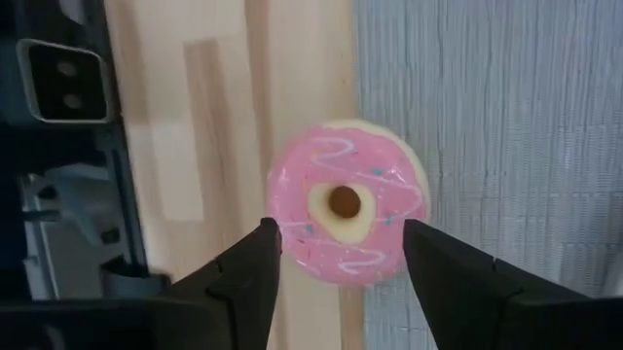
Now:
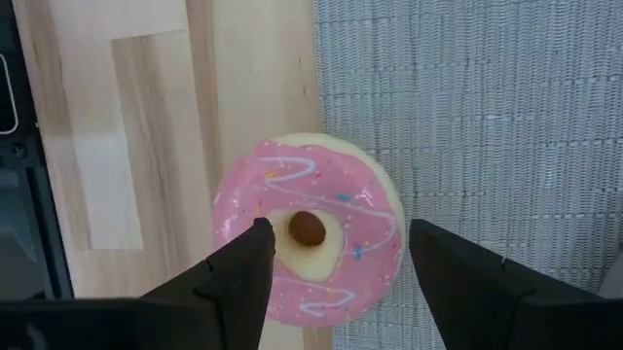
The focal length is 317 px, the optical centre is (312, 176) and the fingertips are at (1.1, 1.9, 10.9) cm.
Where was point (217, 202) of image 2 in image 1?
[270, 177]
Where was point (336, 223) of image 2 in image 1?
[370, 194]
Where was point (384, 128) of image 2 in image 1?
[415, 115]
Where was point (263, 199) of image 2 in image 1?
[309, 174]
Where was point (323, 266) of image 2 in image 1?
[359, 231]
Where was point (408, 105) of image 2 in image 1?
[436, 95]
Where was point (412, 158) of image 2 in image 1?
[438, 142]
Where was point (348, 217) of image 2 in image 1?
[381, 189]
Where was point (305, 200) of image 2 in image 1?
[344, 175]
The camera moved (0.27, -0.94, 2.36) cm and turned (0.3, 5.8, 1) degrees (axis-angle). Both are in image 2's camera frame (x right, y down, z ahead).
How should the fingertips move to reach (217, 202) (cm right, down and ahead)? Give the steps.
Match in image 1: (270, 177)
Lens distortion: small
With the camera's turn undone = (270, 177) rotated by (-0.3, -5.8, -1) degrees = (237, 180)
Parallax in y = 180 − 202 = -22 px
Pixels from centre = 180 − 176 = 4 px
Depth = (focal length × move down − pixels from centre × move ahead) / parallax = (317 × (-0.94) − 4 × 2.36) / (-22) = (-297.98 − 9.44) / (-22) = -307.42 / (-22) = 14.0 cm
Right of the camera = (x − centre x) × depth / focal length = (217 − 312) × 14.0 / 317 = -4.2 cm
Down from the camera = (y − centre y) × depth / focal length = (202 − 176) × 14.0 / 317 = 1.1 cm
Offset = (right, down, depth) − fingertips = (-4.2, 1.1, 14.0) − (1.1, 1.9, 10.9) = (-5.3, -0.8, 3.1) cm
Between the fingers? no
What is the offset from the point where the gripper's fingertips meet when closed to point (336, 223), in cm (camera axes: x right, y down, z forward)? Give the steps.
Match in image 1: (370, 194)
Lens distortion: small
With the camera's turn undone = (370, 194) rotated by (-0.3, -5.8, -1) degrees = (338, 195)
Parallax in y = 195 − 223 = -28 px
Pixels from centre = 195 − 176 = 19 px
Depth = (focal length × move down − pixels from centre × move ahead) / parallax = (317 × (-0.94) − 19 × 2.36) / (-28) = (-297.98 − 44.84) / (-28) = -342.82 / (-28) = 12.2 cm
Right of the camera = (x − centre x) × depth / focal length = (336 − 312) × 12.2 / 317 = 0.9 cm
Down from the camera = (y − centre y) × depth / focal length = (223 − 176) × 12.2 / 317 = 1.8 cm
Offset = (right, down, depth) − fingertips = (0.9, 1.8, 12.2) − (1.1, 1.9, 10.9) = (-0.2, -0.1, 1.3) cm
Between the fingers? maybe
